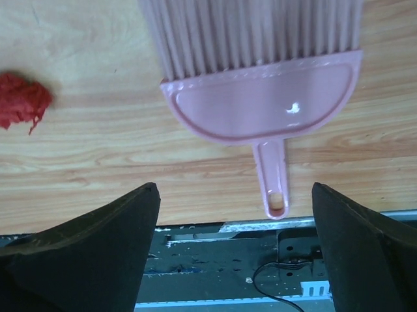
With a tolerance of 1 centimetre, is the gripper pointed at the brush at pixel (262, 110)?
No
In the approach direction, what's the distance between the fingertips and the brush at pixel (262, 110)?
About 58 millimetres along the axis.
